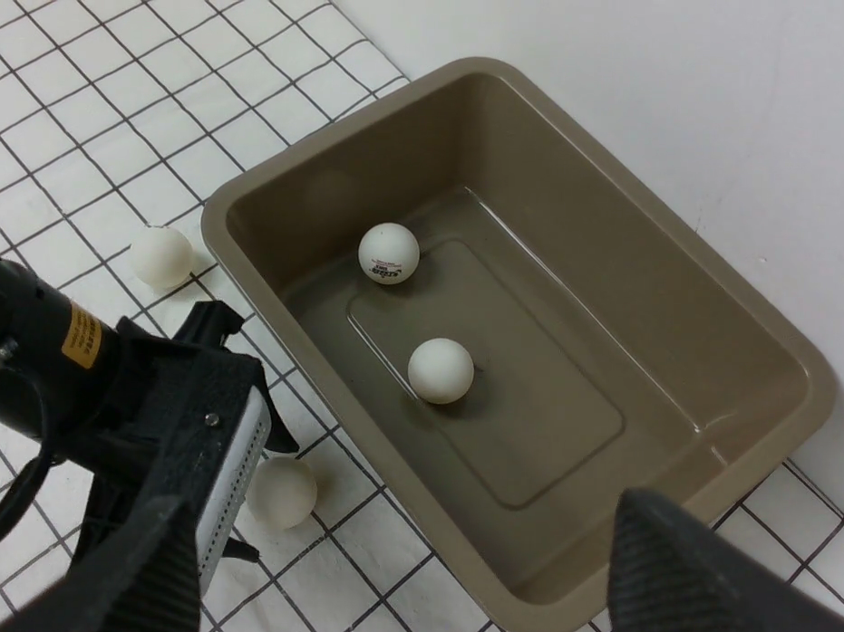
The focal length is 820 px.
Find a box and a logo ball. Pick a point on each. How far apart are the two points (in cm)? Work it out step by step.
Box: at (217, 218), depth ≈ 47.1 cm
Logo ball: at (387, 253), depth ≈ 53.0 cm
Gap in the image plane ≈ 9.9 cm
Depth gap = 53.0 - 47.1 = 5.9 cm
Distance = √(gap in the image plane² + depth gap²) = √(9.9² + 5.9²) = 11.5 cm
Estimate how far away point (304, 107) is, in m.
0.64
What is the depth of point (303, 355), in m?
0.43
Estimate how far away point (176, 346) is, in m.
0.36
